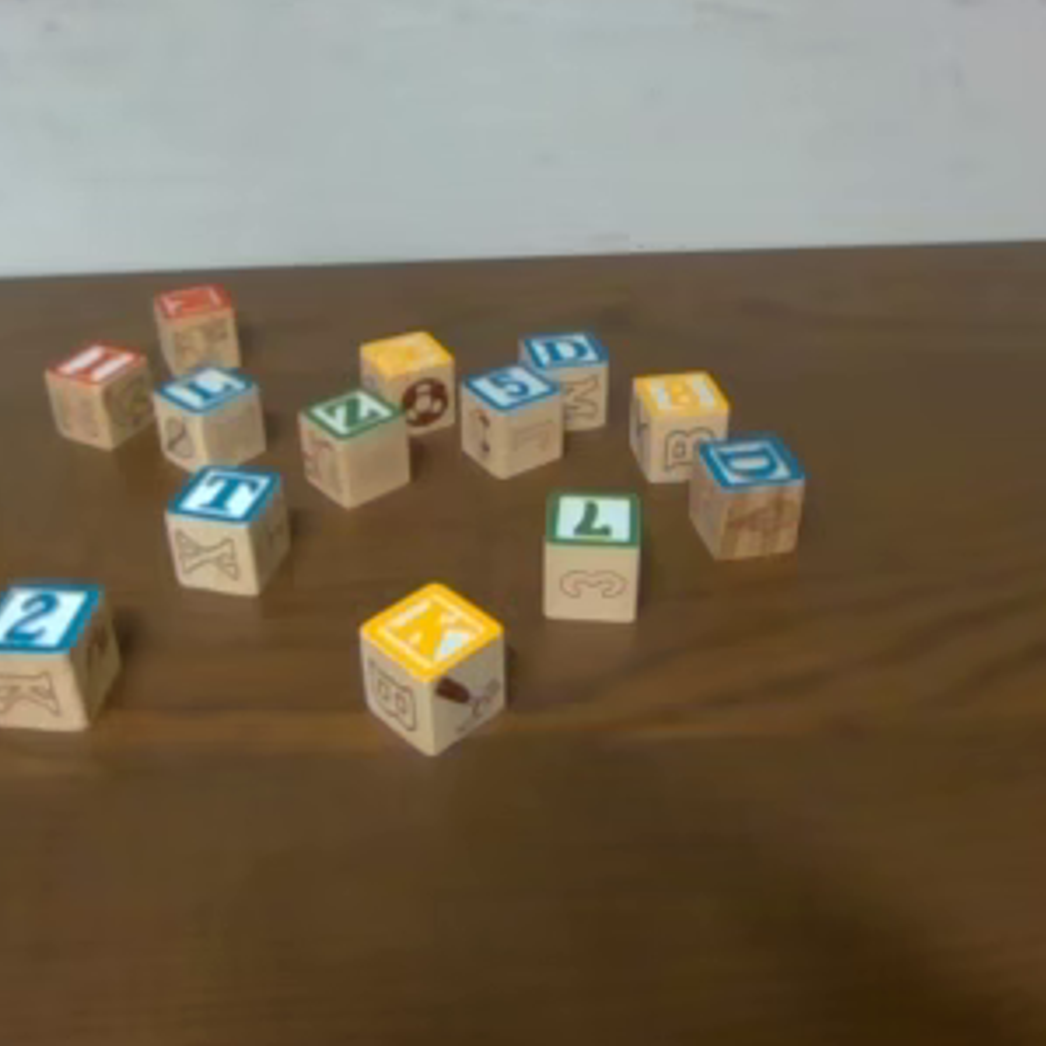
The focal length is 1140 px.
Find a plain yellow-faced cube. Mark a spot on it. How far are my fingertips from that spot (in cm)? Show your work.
Where the fingertips would meet: at (504, 849), depth ≈ 9.5 cm
Plain yellow-faced cube: at (676, 414), depth ≈ 41.9 cm
Forward = object depth − fingertip depth = 41.9 − 9.5 = 32.4 cm
Right of the fingertips ≈ 6.3 cm
Down from the fingertips ≈ -4.1 cm
Straight-line distance = √(forward² + right² + down²) = √(32.4² + 6.3² + (-4.1)²) = 33.3 cm
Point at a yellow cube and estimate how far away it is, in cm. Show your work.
Location: (404, 362)
Edges: (362, 383), (453, 383)
Apparent size = 453 − 362 = 91 px
True size ≈ 3.6 cm
Depth = focal length × true size / apparent size = 1140 × 3.6 / 91 = 45.1 cm
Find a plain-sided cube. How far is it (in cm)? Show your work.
Location: (47, 652)
Edges: (45, 582), (45, 729)
Apparent size = 729 − 582 = 147 px
True size ≈ 4.2 cm
Depth = focal length × true size / apparent size = 1140 × 4.2 / 147 = 32.6 cm
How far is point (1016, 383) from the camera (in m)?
0.500
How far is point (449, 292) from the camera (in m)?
0.587
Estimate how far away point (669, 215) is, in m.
0.620
